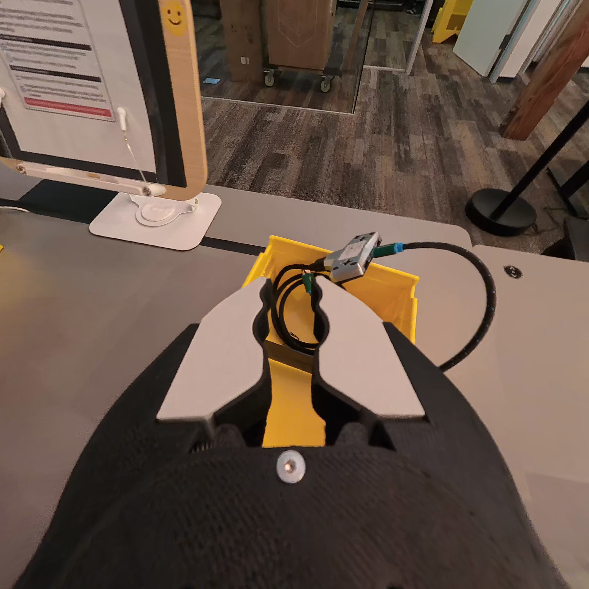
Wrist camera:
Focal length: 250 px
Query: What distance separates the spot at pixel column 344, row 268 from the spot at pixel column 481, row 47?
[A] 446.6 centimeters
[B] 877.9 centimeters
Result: A
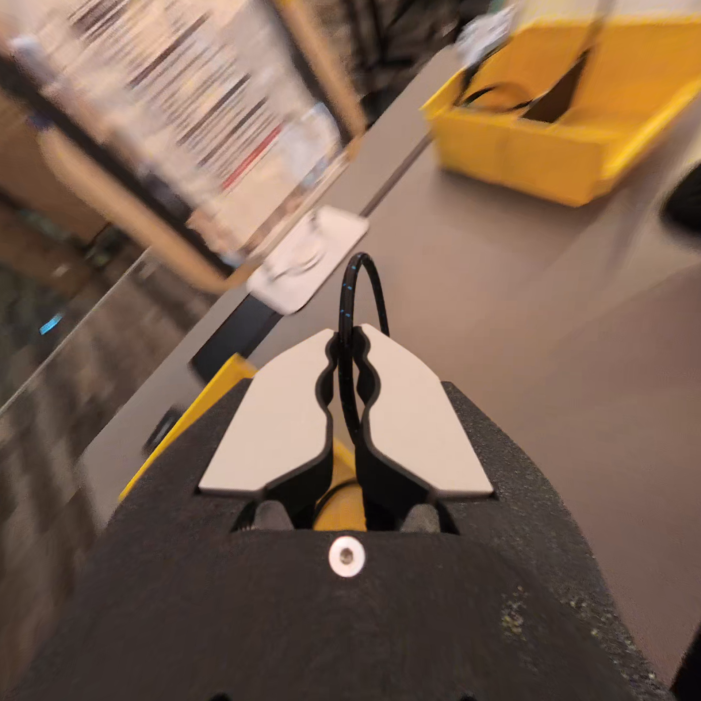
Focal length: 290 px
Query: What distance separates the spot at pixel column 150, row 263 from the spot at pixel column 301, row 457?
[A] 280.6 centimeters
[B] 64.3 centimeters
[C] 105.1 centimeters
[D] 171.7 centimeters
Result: A
